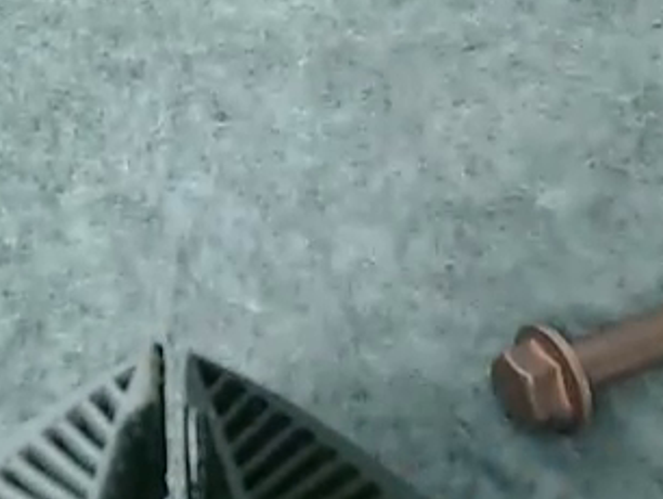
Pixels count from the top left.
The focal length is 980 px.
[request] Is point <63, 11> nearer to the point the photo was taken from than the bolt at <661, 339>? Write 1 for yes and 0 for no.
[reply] 0
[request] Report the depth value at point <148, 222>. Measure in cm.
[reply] 18.7
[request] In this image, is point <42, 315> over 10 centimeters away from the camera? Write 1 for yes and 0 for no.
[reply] 1
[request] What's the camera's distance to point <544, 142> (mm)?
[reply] 198
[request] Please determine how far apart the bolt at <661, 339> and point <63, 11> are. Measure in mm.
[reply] 137
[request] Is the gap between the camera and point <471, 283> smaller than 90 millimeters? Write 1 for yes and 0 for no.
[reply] 0
